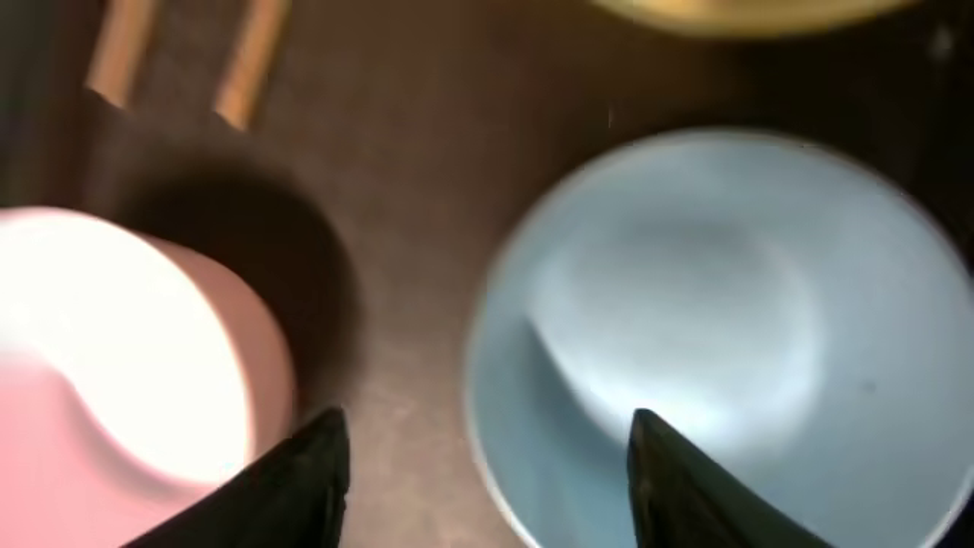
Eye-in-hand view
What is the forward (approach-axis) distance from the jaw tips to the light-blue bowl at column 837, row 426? I'd say 4.2 centimeters.
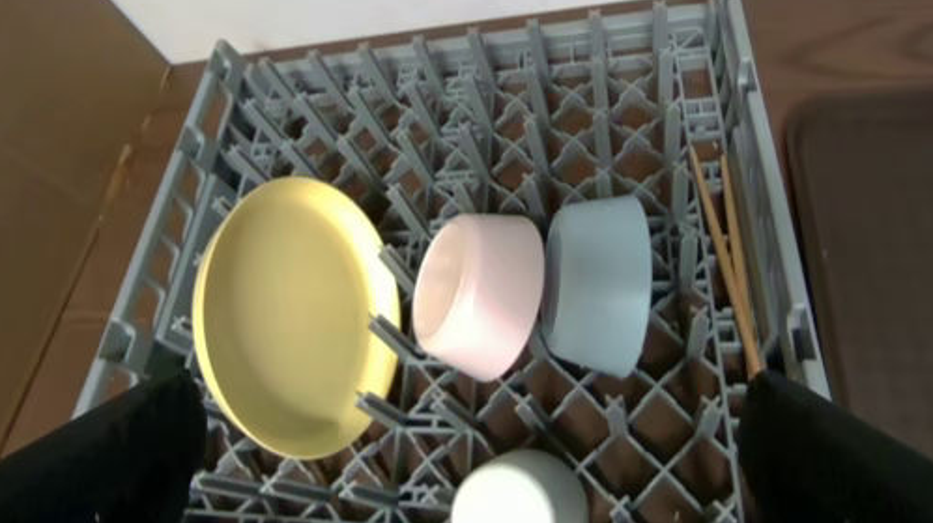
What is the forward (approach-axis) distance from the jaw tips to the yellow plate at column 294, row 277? I'd say 28.2 centimeters.
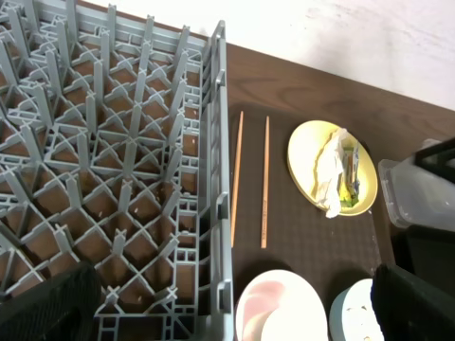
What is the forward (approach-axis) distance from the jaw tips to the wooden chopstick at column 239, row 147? I'd say 39.7 centimeters.
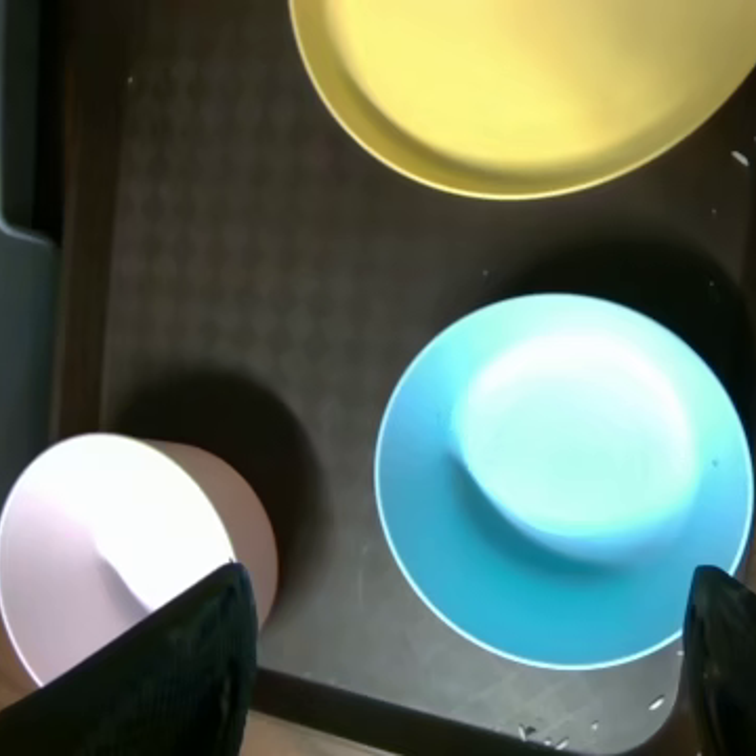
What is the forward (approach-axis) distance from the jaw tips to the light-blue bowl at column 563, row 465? I'd say 15.0 centimeters.
